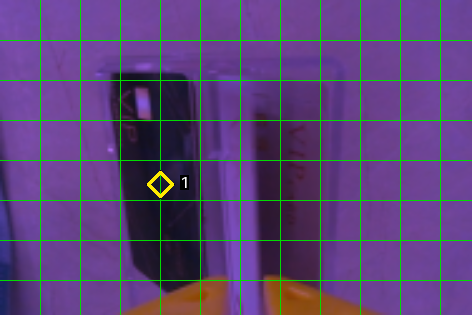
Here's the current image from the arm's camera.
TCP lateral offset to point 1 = left: 0.030 m
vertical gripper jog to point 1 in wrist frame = up: 0.008 m
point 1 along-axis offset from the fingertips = 0.042 m
